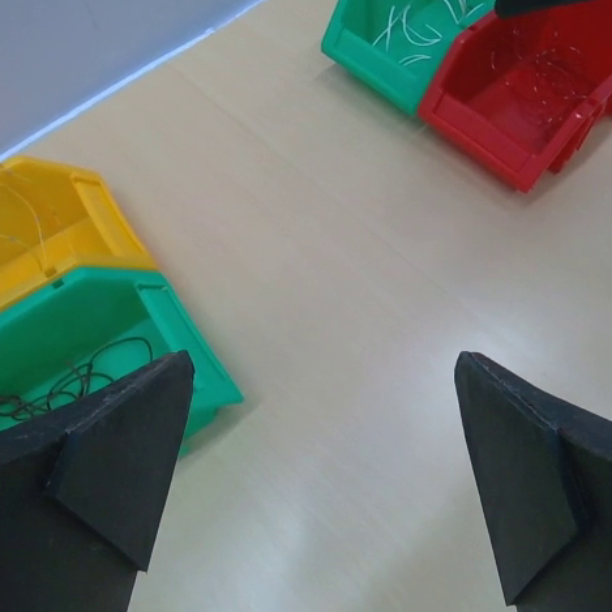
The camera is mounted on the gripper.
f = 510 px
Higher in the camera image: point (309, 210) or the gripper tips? point (309, 210)
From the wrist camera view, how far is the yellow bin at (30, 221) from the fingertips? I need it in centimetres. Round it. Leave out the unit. 36
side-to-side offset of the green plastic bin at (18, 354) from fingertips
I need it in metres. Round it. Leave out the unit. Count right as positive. -0.21
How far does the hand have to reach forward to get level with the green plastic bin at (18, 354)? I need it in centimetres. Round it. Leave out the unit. 11
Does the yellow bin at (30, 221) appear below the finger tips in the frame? no
